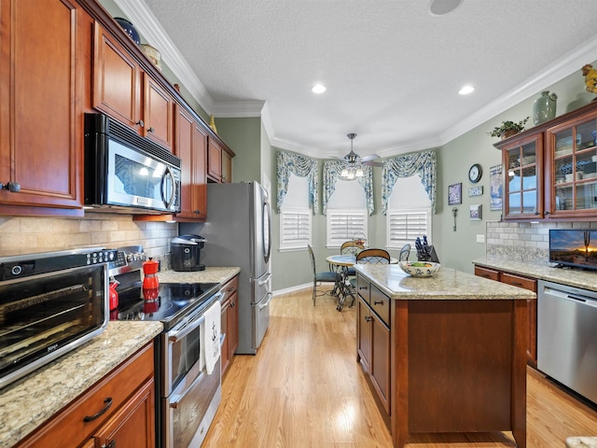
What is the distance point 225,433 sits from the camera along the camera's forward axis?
1.80m

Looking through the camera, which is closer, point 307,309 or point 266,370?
point 266,370

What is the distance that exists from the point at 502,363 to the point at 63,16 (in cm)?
273

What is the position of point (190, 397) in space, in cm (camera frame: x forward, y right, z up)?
(151, -58, -94)

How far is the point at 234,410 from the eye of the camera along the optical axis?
203cm

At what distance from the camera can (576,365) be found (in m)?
2.03

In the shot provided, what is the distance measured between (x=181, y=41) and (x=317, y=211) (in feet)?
12.8

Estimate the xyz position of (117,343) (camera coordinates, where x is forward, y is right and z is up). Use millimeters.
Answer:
(1062, -693, -458)

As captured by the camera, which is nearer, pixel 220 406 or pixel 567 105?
pixel 220 406

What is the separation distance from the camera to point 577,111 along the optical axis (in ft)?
7.60

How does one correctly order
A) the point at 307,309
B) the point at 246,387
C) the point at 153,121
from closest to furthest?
the point at 153,121
the point at 246,387
the point at 307,309

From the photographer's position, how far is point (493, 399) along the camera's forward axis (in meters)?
1.62

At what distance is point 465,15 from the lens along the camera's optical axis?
7.03ft

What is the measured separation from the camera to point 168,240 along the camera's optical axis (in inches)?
106

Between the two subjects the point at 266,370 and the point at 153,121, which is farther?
the point at 266,370

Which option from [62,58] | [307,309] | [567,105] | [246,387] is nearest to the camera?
[62,58]

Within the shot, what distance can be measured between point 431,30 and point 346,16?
75cm

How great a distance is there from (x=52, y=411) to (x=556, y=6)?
355 centimetres

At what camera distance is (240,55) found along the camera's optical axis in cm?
268

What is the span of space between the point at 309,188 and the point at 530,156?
3.55 m

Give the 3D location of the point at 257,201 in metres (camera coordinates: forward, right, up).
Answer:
(2.88, -0.42, 0.24)

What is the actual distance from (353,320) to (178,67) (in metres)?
3.66

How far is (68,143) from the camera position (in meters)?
1.12
